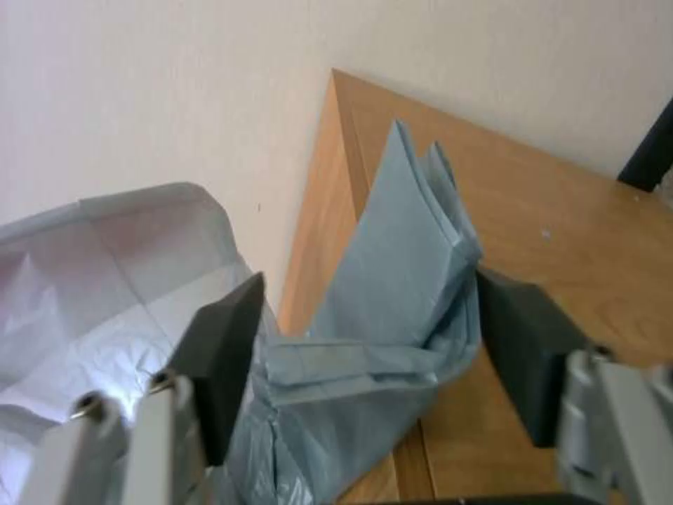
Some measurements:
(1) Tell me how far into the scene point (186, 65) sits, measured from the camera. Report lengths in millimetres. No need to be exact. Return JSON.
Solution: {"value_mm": 324}
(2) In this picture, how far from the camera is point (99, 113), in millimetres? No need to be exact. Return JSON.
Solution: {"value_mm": 338}
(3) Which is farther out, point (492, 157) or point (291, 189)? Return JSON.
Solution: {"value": "point (291, 189)"}
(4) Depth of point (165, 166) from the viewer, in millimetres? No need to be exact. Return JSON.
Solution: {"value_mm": 369}
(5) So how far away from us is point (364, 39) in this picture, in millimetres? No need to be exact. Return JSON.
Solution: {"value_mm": 328}
